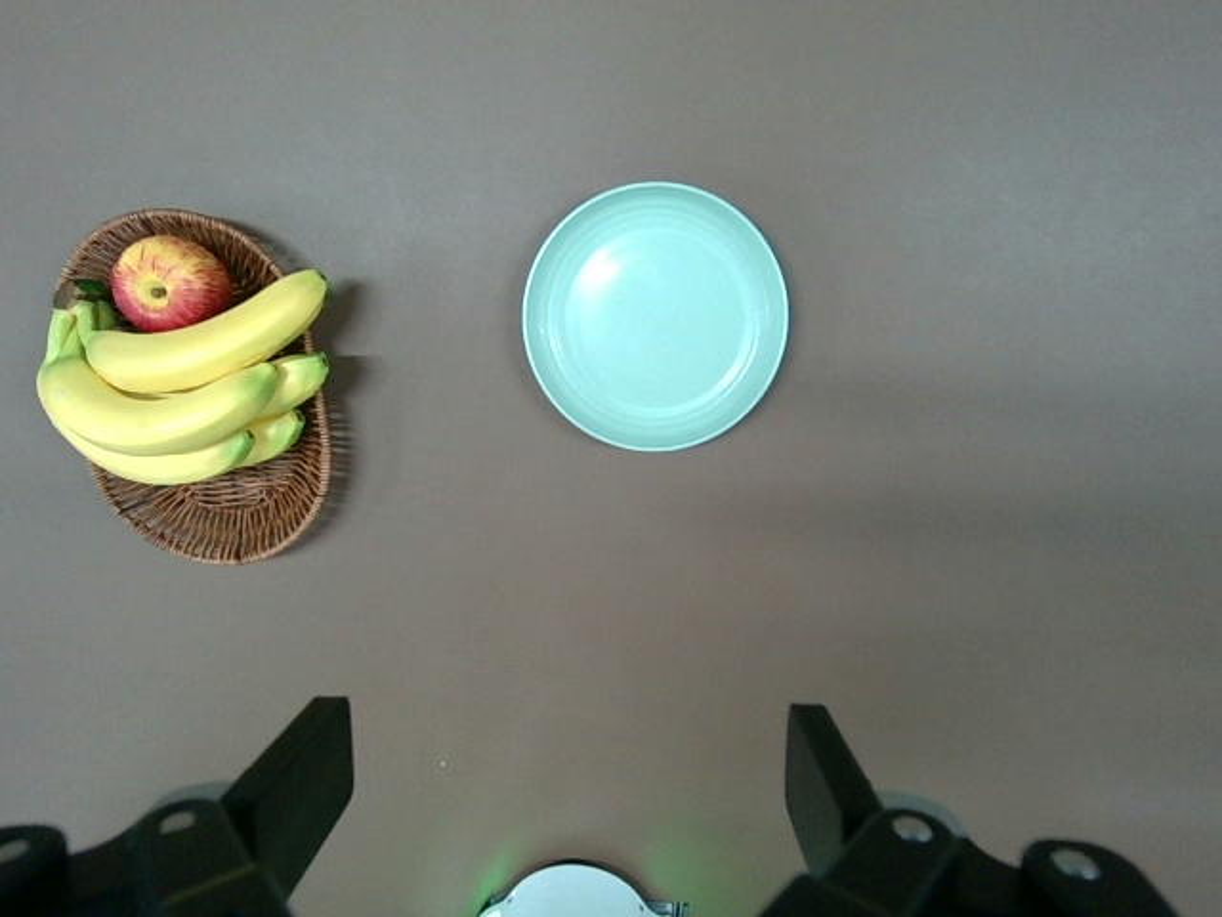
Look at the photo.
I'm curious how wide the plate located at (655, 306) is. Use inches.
7.8
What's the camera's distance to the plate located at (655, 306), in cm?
57.1
